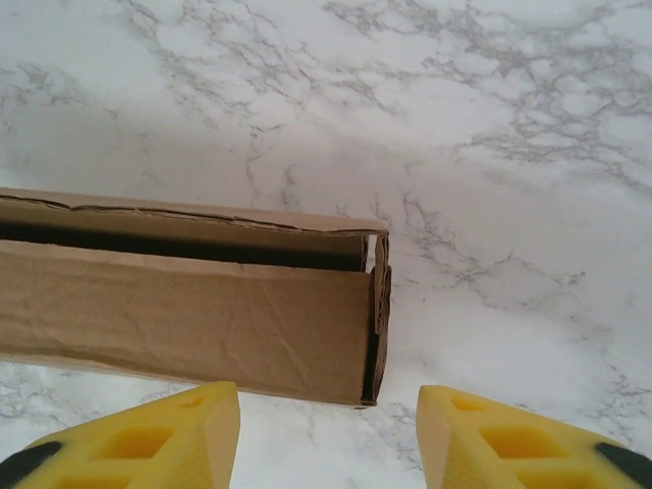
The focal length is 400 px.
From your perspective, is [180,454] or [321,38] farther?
[321,38]

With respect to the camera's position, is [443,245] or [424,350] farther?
[443,245]

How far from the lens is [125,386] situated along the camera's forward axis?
0.303 meters

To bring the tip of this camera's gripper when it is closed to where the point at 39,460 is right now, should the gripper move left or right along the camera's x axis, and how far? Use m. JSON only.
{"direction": "left", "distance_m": 0.043}

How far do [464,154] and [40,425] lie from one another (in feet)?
1.298

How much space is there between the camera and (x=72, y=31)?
409 mm

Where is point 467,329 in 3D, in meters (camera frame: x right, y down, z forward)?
(0.105, 0.060, 0.296)

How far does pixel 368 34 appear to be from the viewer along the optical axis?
37.8 centimetres

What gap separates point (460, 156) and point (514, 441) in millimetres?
298

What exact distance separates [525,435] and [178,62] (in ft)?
1.380

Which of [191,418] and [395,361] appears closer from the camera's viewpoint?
[191,418]

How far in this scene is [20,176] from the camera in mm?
364

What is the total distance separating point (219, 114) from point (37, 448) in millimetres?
345

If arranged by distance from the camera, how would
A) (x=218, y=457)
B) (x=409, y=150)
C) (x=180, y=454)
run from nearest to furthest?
1. (x=180, y=454)
2. (x=218, y=457)
3. (x=409, y=150)

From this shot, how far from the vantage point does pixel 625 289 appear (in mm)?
295

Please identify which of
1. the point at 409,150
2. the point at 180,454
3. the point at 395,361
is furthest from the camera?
the point at 409,150

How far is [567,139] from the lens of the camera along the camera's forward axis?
0.332 metres

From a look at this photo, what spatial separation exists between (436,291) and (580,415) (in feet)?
0.415

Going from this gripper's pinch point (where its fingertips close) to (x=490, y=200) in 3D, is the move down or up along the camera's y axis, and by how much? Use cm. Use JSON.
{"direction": "up", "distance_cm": 7.5}

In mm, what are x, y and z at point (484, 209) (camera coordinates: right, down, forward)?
(127, -31, 321)

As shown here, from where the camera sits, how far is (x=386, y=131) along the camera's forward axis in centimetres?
34.7

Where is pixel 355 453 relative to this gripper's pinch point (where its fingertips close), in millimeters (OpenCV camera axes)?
(20, 108, 185)

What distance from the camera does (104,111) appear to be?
0.377m

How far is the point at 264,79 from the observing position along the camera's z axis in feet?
1.222

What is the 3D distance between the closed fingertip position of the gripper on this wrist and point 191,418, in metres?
0.033

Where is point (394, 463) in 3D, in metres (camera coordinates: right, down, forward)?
(0.048, 0.148, 0.275)

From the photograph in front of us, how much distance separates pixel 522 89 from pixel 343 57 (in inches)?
6.37
